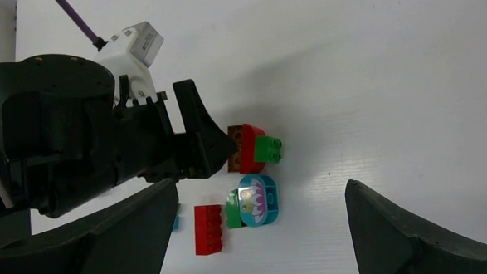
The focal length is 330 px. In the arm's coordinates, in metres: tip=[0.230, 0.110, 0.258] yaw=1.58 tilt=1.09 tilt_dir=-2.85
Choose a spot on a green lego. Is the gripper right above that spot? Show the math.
Green lego: at (268, 146)
Going straight down, the gripper lands at: (373, 193)
Gap right in the image ≈ -0.113 m
Gap up in the image ≈ 0.055 m
Image right, in the arm's axes = (cos(yaw), sin(yaw)) = (cos(1.58), sin(1.58)) = (-0.009, 1.000)
Image up, in the arm's axes = (-sin(yaw), cos(yaw)) = (-1.000, -0.009)
Move = gap right × image right + gap up × image up = -0.113 × (-0.009, 1.000) + 0.055 × (-1.000, -0.009) = (-0.054, -0.113) m
Goal = tip + move = (0.230, 0.110) + (-0.054, -0.113) = (0.176, -0.003) m
Length of the move = √((-0.054)² + (-0.113)²) = 0.125 m
Lined up (within 0.02 m)? 0.125 ≥ 0.02, so no
